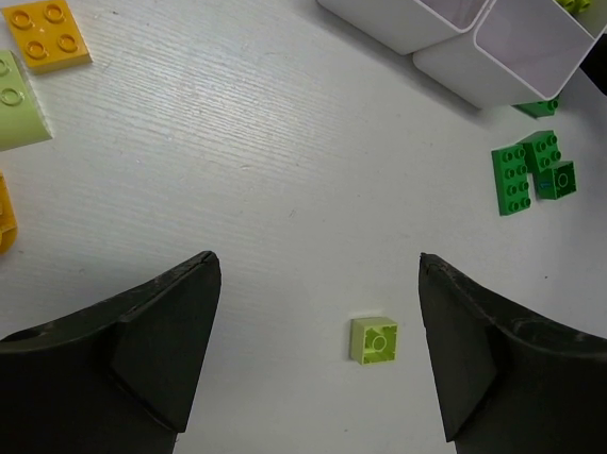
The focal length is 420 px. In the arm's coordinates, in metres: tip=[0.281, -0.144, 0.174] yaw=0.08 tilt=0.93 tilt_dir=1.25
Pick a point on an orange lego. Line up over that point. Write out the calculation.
Orange lego: at (44, 28)
Spot straight below the gripper: (219, 228)
Error right in the picture ~ -0.099 m
Error up in the picture ~ 0.115 m
Picture right, in the arm's axes = (cos(yaw), sin(yaw)) = (cos(0.08), sin(0.08)) = (0.997, 0.080)
Picture up, in the arm's axes = (-sin(yaw), cos(yaw)) = (-0.080, 0.997)
Move = error right * picture right + error up * picture up = -0.099 * (0.997, 0.080) + 0.115 * (-0.080, 0.997) = (-0.108, 0.107) m
Target = tip + move = (0.281, -0.144) + (-0.108, 0.107) = (0.173, -0.037) m
Length of the move = sqrt((-0.108)**2 + 0.107**2) = 0.152 m
Lined up to begin with (within 0.02 m)? 0.152 >= 0.02, so no
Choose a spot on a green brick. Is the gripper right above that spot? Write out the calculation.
Green brick: at (509, 166)
Spot straight below the gripper: (219, 228)
Error right in the picture ~ 0.265 m
Error up in the picture ~ 0.051 m
Picture right, in the arm's axes = (cos(yaw), sin(yaw)) = (cos(0.08), sin(0.08)) = (0.997, 0.080)
Picture up, in the arm's axes = (-sin(yaw), cos(yaw)) = (-0.080, 0.997)
Move = error right * picture right + error up * picture up = 0.265 * (0.997, 0.080) + 0.051 * (-0.080, 0.997) = (0.260, 0.072) m
Target = tip + move = (0.281, -0.144) + (0.260, 0.072) = (0.541, -0.072) m
Length of the move = sqrt(0.260**2 + 0.072**2) = 0.270 m
Lined up (within 0.02 m)? 0.270 >= 0.02, so no
